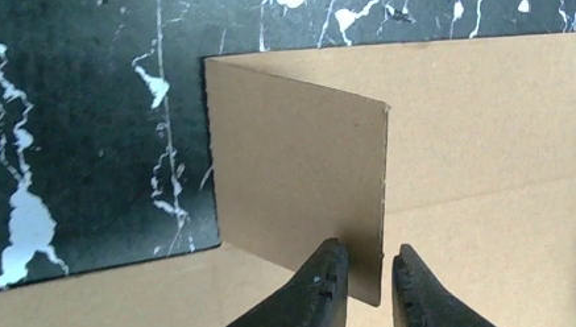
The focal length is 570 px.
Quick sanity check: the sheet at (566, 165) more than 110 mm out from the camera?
Yes
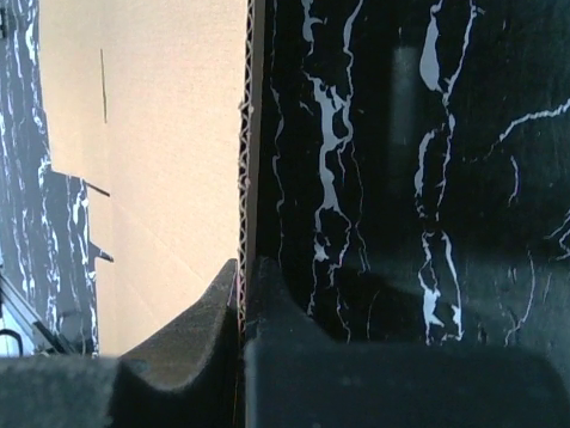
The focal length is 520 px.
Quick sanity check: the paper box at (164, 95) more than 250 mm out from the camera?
Yes
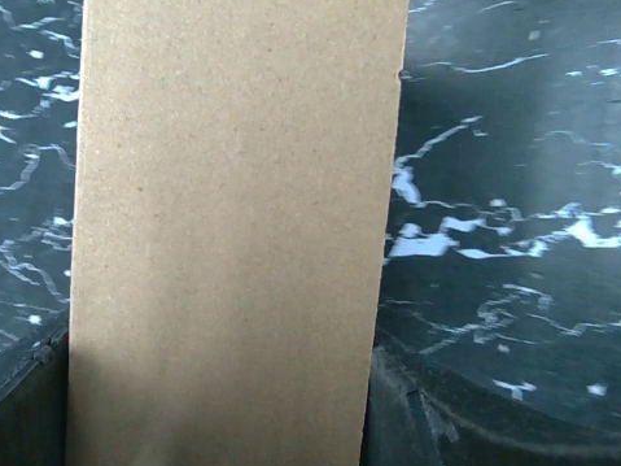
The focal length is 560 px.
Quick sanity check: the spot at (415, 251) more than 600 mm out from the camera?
No
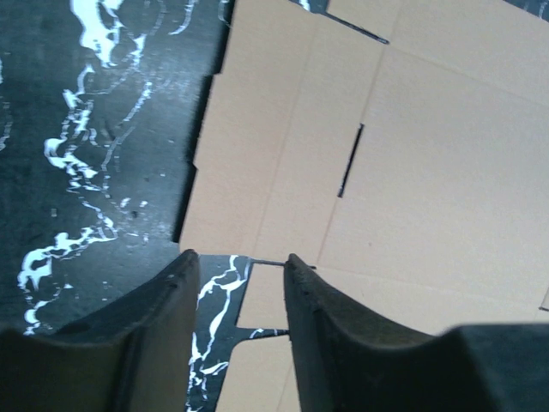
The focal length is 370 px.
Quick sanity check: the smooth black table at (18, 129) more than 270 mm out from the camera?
No
